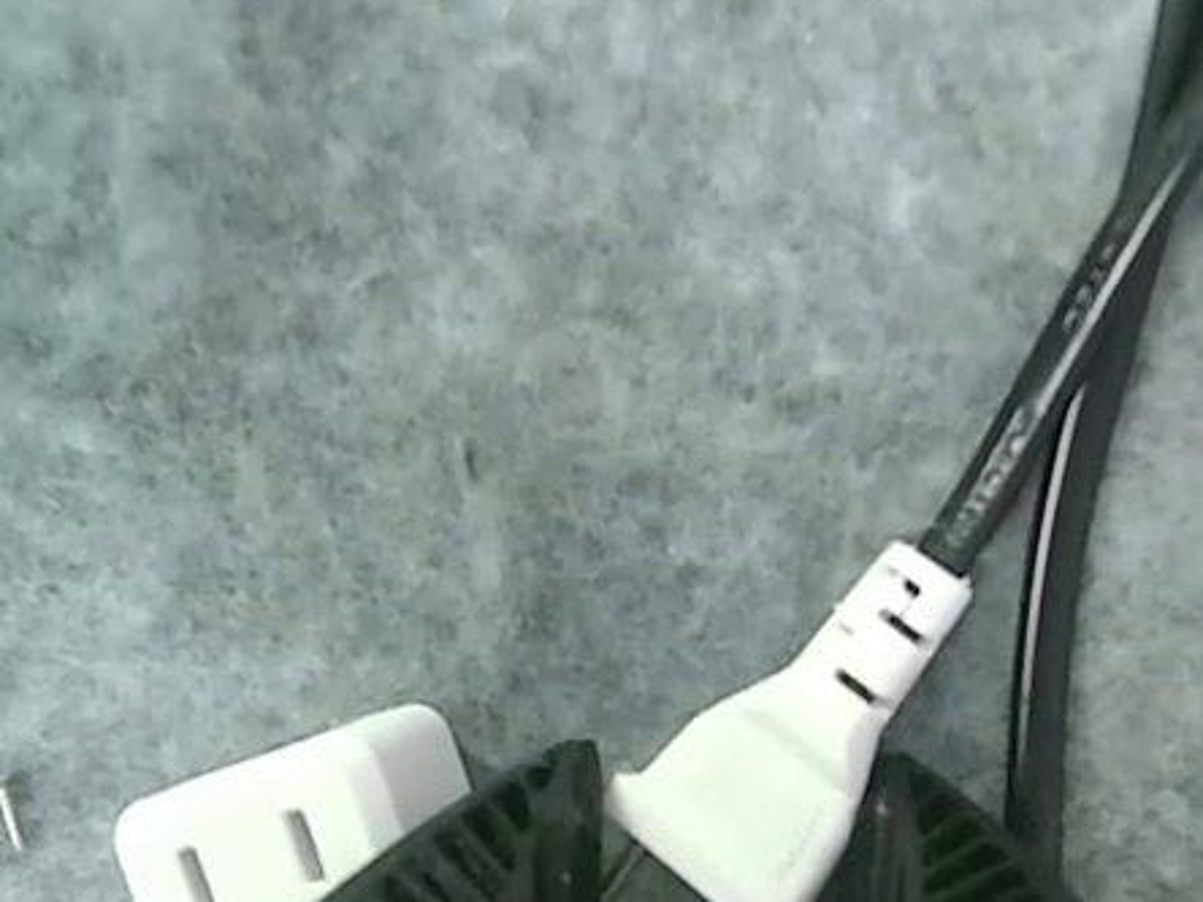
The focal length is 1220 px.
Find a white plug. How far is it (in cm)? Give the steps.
Location: (746, 805)
Endpoints: (693, 885), (956, 575)
Size in the image = √((956 − 693)² + (885 − 575)²) = 407 px
True size ≈ 3.8 cm
Depth = focal length × true size / size in the image = 1220 × 3.8 / 407 = 11.4 cm
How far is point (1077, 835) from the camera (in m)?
0.12
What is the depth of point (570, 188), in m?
0.12
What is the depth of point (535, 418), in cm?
12.7
